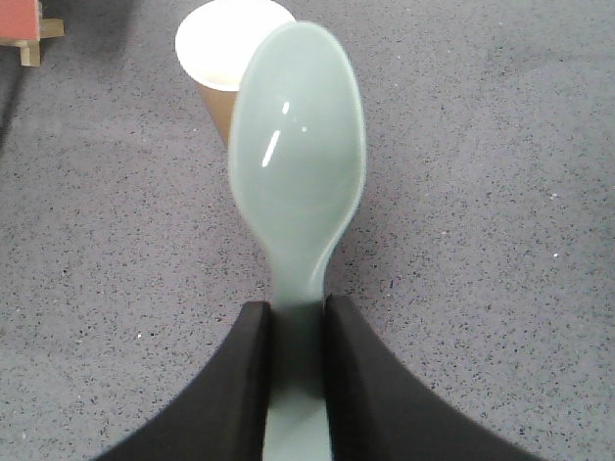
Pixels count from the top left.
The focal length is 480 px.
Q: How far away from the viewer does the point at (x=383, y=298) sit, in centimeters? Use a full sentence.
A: In this image, the depth of the point at (x=383, y=298) is roughly 39.1 centimeters.
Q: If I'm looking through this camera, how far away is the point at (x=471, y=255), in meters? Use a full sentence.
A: In camera coordinates, the point at (x=471, y=255) has a depth of 0.404 meters.
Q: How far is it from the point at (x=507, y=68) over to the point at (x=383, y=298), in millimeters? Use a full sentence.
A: A straight line from the point at (x=507, y=68) to the point at (x=383, y=298) would be 274 millimeters long.
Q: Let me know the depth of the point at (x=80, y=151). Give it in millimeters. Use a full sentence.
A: The distance between the lens and the point at (x=80, y=151) is 461 millimeters.
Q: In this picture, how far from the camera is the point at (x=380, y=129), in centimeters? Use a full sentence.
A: The z-distance from the camera to the point at (x=380, y=129) is 45.9 centimeters.
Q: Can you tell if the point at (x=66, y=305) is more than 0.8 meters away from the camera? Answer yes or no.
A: No
